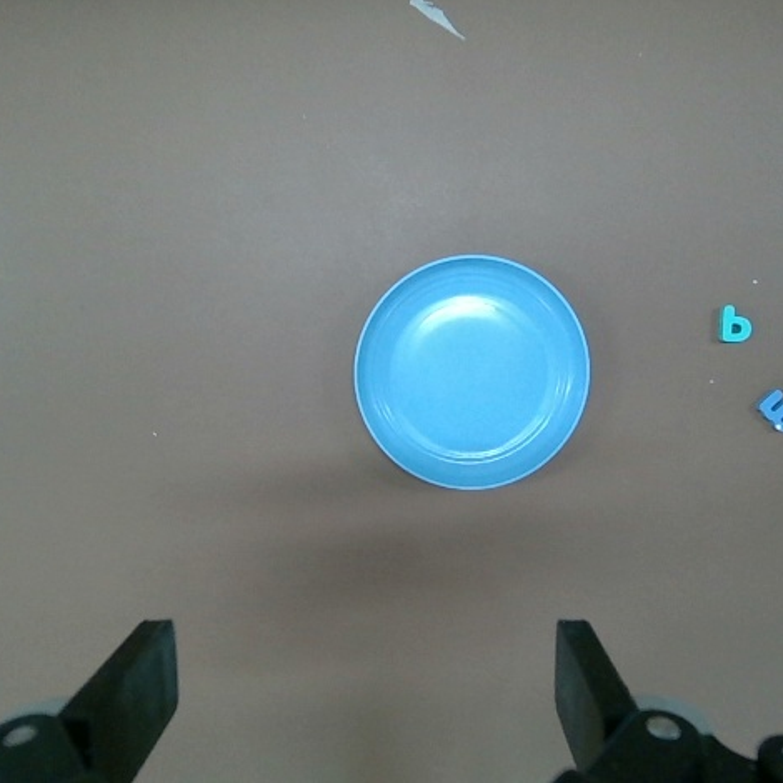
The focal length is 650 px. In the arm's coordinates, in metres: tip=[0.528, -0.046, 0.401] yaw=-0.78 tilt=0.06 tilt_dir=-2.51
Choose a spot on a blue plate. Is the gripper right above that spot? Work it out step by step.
Blue plate: at (472, 357)
Where the gripper would land: (400, 396)
Offset right in the image ≈ 0.062 m
Offset up in the image ≈ 0.031 m
Image right, in the arm's axes = (cos(yaw), sin(yaw)) = (cos(-0.78), sin(-0.78)) = (0.711, -0.703)
Image up, in the arm's axes = (-sin(yaw), cos(yaw)) = (0.703, 0.711)
Move = offset right * image right + offset up * image up = 0.062 * (0.711, -0.703) + 0.031 * (0.703, 0.711) = (0.066, -0.022) m
New position = tip + move = (0.528, -0.046) + (0.066, -0.022) = (0.594, -0.068) m
Length of the move = sqrt(0.066^2 + (-0.022)^2) = 0.070 m
Lined up (within 0.02 m)? 0.070 >= 0.02, so no
